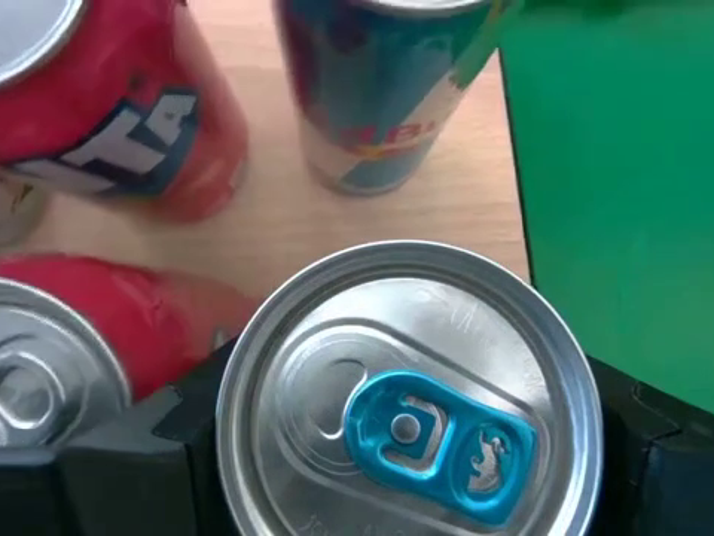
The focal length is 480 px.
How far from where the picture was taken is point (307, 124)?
0.473 feet

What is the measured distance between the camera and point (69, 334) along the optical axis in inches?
3.05

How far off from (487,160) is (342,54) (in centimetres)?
13.4

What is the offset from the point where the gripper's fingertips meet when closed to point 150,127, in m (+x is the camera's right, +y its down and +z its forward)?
(-0.056, -0.051, 0.000)

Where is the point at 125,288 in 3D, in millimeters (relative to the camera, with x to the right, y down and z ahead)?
(-43, 4, 90)

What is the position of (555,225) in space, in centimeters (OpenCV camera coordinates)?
(10.4, -2.2, 25.3)

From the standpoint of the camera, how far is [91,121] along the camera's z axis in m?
0.093

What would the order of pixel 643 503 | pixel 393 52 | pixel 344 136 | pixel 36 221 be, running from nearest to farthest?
pixel 643 503 → pixel 393 52 → pixel 344 136 → pixel 36 221

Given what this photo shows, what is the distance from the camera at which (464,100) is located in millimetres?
210

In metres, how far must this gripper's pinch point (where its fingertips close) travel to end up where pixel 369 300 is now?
0.041

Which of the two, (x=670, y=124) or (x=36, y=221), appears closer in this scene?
(x=36, y=221)

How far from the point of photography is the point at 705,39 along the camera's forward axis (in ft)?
0.865

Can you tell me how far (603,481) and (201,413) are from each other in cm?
5.7

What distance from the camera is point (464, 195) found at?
0.678ft

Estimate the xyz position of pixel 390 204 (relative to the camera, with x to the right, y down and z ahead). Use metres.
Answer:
(0.014, -0.027, 0.205)

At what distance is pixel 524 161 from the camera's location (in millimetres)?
255

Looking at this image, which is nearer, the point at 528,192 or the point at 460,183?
the point at 460,183

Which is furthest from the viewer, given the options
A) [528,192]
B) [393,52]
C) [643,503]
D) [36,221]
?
[528,192]

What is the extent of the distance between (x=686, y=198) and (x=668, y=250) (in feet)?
0.098

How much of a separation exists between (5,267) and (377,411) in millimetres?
69

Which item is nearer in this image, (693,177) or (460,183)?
(460,183)

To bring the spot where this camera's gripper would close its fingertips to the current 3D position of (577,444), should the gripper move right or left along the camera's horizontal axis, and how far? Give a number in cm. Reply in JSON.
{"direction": "right", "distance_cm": 2.1}

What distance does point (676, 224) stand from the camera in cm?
25.7

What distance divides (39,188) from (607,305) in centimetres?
27.1

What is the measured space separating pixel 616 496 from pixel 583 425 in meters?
0.012

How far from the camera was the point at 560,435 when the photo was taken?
0.066 metres

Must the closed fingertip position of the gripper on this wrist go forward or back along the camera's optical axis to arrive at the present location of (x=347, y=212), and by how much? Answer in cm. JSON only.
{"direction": "forward", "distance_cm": 9.5}
